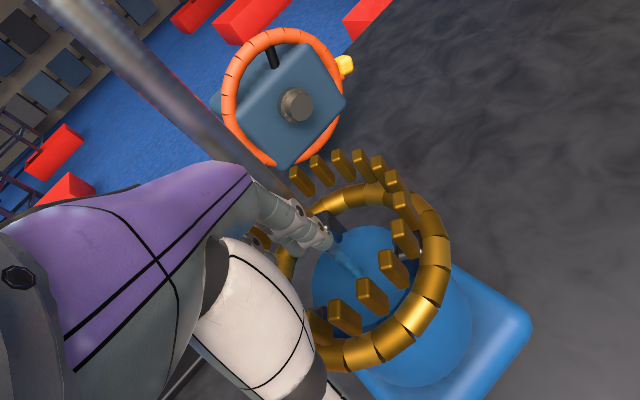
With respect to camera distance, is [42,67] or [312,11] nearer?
[312,11]

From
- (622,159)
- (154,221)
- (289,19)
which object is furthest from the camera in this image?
(289,19)

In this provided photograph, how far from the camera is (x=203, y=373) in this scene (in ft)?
1.712

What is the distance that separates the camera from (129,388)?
58 mm

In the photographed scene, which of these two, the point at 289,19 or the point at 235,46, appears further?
the point at 235,46

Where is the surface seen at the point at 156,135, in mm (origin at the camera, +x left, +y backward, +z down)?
(1797, -3815, -709)

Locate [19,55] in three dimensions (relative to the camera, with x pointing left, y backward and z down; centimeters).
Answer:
(620.4, -716.7, -298.3)

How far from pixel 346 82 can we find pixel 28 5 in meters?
9.287

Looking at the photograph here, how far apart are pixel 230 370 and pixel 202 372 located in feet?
1.669

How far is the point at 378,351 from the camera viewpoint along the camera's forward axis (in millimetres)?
207

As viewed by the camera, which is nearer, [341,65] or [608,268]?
[608,268]

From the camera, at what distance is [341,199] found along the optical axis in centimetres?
29.1

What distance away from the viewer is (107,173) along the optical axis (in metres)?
3.965

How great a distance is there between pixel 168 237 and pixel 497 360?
324 mm

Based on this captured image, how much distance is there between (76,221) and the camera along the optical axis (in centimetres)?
6.3

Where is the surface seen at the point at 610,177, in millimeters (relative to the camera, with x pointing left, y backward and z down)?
(-317, -378, -25)

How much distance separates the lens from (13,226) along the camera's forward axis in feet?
0.207

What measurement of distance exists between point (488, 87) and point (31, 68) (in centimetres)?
999.9

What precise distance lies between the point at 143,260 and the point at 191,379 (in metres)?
0.555

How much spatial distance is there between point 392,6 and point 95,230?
97.0 centimetres

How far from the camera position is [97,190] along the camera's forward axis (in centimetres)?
381.0

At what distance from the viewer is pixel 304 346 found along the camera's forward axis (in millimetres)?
98

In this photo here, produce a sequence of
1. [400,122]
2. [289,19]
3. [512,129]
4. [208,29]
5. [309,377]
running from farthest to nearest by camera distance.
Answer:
[208,29], [289,19], [400,122], [512,129], [309,377]
